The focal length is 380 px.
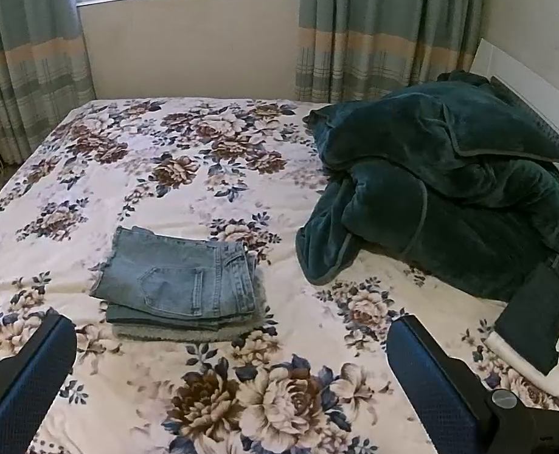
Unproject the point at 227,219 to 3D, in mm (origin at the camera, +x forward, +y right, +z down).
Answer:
(1122, -155, -24)

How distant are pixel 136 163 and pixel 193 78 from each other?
0.80 metres

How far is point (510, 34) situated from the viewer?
1300 millimetres

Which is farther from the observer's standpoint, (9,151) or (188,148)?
(9,151)

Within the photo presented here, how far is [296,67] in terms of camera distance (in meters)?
1.82

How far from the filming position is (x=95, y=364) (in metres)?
0.72

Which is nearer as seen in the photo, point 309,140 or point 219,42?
point 309,140

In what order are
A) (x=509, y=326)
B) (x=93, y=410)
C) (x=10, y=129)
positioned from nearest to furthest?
(x=93, y=410)
(x=509, y=326)
(x=10, y=129)

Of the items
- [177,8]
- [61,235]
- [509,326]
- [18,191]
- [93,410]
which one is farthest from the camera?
[177,8]

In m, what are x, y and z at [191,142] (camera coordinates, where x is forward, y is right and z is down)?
(1.429, -0.346, -0.335)

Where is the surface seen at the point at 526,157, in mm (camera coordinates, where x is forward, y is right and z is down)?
(915, 735, -190)

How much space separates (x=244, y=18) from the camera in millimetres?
1652

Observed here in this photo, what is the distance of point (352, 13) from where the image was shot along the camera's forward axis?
1.58 meters

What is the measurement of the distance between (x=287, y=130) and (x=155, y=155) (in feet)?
1.80

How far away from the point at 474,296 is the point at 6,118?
2606 millimetres

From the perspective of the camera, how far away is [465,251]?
0.93 m

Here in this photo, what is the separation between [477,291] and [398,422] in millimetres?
455

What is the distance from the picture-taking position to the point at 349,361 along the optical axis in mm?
815

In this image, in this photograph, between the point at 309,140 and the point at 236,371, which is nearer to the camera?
the point at 236,371

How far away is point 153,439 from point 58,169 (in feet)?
3.60

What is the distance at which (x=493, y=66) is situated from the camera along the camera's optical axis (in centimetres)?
143.0

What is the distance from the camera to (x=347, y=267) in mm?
1027

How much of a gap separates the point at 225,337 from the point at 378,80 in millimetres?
1598
